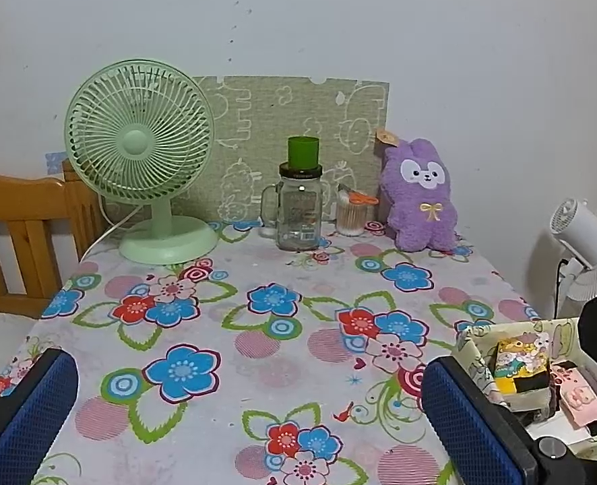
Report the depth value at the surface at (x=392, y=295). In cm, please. 58.8
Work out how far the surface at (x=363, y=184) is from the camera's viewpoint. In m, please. 0.825
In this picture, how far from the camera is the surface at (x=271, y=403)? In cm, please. 39.1
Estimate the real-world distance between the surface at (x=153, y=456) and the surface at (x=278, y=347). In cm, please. 19.8
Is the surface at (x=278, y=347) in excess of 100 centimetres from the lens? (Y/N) N.
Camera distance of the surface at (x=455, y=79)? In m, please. 0.754
